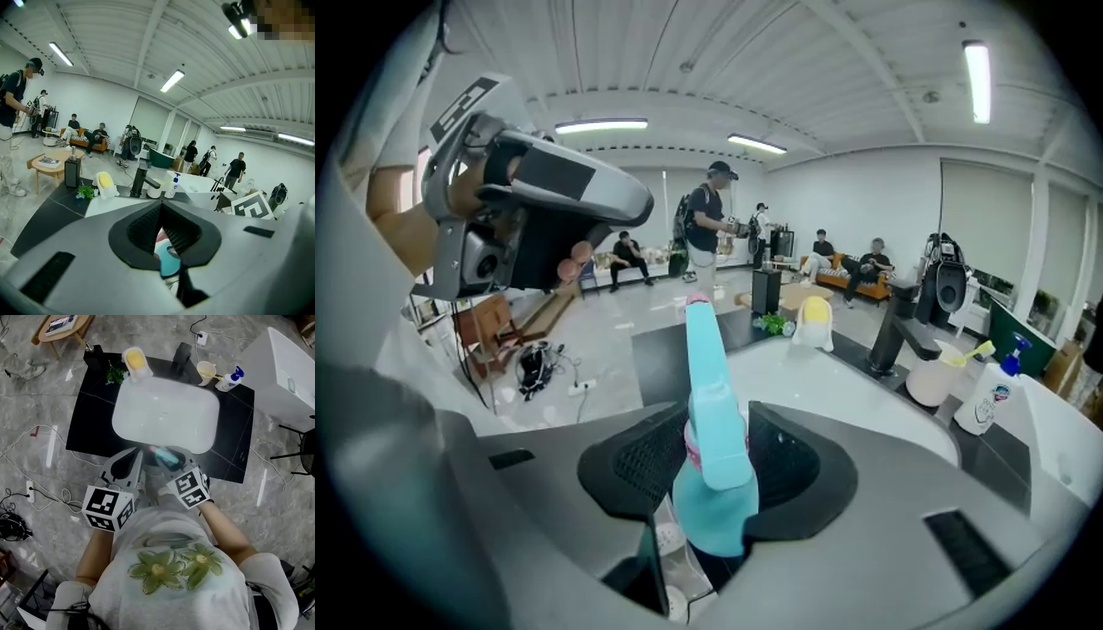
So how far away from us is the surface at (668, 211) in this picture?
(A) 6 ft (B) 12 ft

(B)

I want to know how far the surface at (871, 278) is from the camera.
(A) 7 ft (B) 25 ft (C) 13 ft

(A)

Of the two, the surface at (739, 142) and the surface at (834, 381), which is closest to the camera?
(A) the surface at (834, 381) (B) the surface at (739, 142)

(A)

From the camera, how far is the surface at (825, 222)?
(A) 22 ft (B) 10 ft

(B)

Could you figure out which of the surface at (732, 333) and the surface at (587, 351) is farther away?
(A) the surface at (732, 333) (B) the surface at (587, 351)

(B)

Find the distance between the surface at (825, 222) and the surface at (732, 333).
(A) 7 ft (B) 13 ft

(B)

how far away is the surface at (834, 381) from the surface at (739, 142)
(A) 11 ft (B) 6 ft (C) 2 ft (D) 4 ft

(A)

